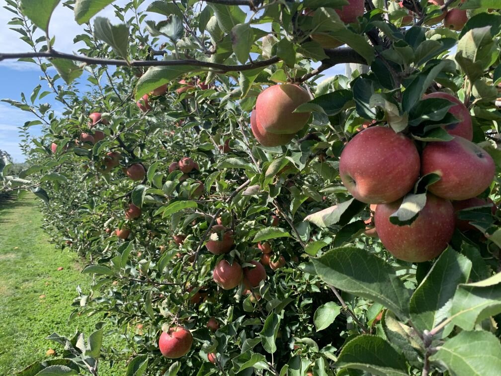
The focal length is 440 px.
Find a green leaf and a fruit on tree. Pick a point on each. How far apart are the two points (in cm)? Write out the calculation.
Green leaf: pixel (364, 277), depth ≈ 36.5 cm
Fruit on tree: pixel (379, 165), depth ≈ 40.9 cm
Difference across the image ≈ 9.8 cm
Depth difference = 40.9 - 36.5 = 4.4 cm
Straight-line distance = sqrt(difference across the image^2 + depth difference^2) = sqrt(9.8^2 + 4.4^2) = 10.7 cm
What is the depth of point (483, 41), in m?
0.45
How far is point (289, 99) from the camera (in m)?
0.57
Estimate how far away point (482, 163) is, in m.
0.41
